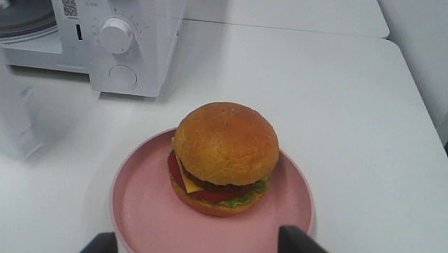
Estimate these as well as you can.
Input: Someone told to hand over the left one of the timer knob at column 116, row 35 and the burger at column 224, row 154, as seen in this photo, gives the timer knob at column 116, row 35. Was that wrong? Return JSON.
Output: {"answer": "no"}
Input: Camera's view: is leftward or rightward the way to push the burger at column 224, row 154 so it ends up touching the timer knob at column 116, row 35? Return JSON.
Output: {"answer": "leftward"}
